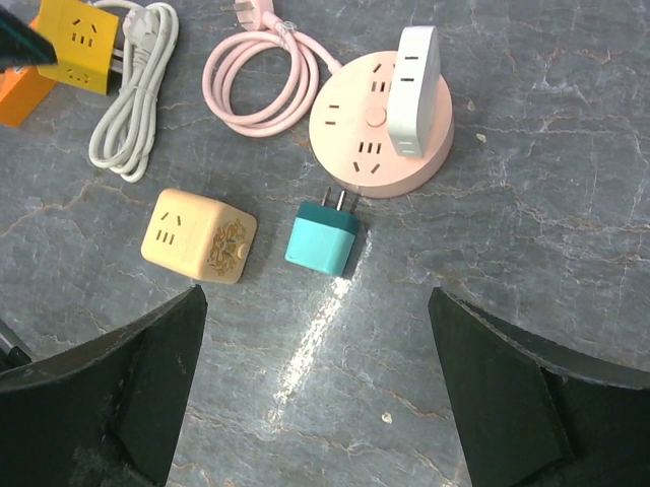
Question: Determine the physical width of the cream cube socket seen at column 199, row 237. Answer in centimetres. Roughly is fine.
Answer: Best guess: 7 centimetres.

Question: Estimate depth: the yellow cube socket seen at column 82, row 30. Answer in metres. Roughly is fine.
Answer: 0.36 metres from the camera.

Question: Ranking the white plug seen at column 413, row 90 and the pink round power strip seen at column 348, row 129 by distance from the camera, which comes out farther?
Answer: Farther: the pink round power strip

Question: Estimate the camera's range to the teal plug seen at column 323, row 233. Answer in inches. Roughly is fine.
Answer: Maybe 11 inches.

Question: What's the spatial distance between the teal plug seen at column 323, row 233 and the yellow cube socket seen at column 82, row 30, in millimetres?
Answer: They're about 297 millimetres apart.

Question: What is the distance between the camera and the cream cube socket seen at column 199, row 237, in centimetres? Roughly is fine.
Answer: Somewhere near 27 centimetres.

